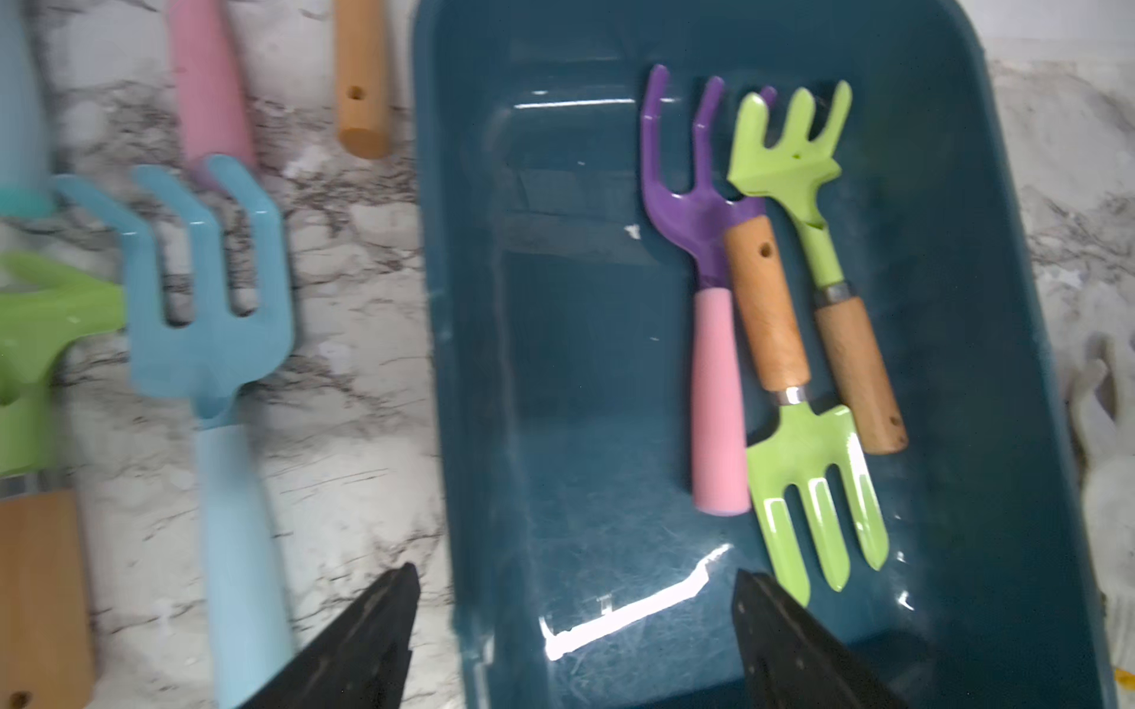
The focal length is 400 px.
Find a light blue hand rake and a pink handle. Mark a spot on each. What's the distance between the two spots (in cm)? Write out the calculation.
Light blue hand rake: at (195, 363), depth ≈ 17.2 cm
Pink handle: at (723, 498), depth ≈ 18.5 cm
Offset across the image ≈ 24.1 cm
Depth offset = 18.5 - 17.2 = 1.3 cm
Distance = √(offset across the image² + depth offset²) = √(24.1² + 1.3²) = 24.1 cm
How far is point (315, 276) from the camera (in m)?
0.19
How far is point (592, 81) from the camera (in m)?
0.20
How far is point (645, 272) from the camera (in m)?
0.21
